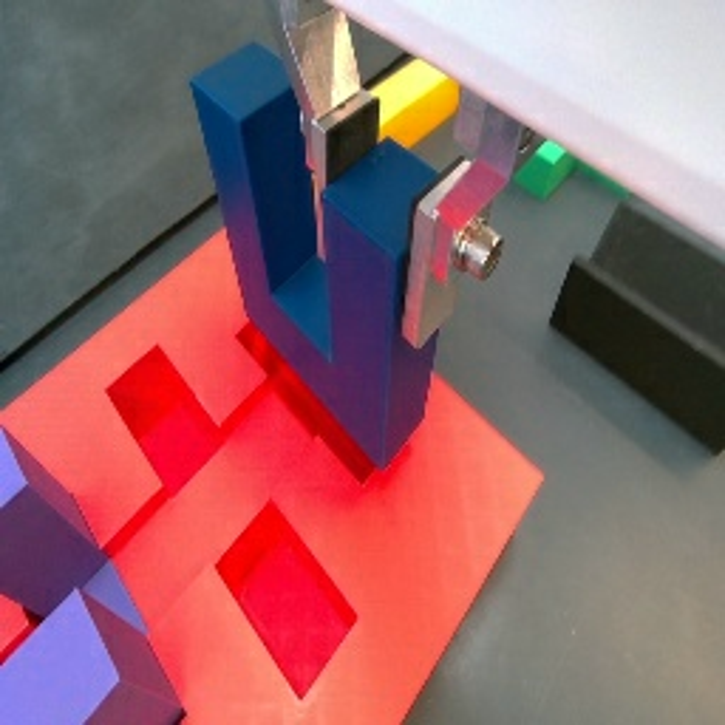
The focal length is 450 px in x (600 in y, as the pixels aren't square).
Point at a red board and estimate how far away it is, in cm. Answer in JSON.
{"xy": [216, 505], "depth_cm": 22.3}
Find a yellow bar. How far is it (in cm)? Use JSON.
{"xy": [417, 100], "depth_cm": 40.3}
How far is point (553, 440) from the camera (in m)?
0.28
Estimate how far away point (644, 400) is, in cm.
29.3
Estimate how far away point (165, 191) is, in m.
0.37
